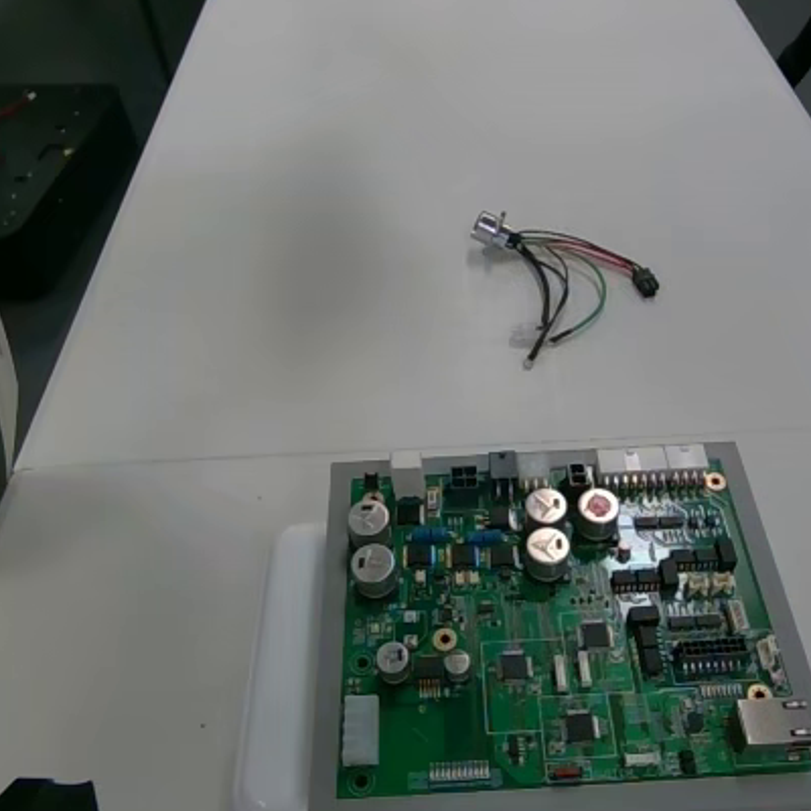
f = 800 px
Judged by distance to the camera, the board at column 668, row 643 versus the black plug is closer.
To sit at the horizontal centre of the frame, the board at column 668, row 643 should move left.
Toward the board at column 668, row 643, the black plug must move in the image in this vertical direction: down.
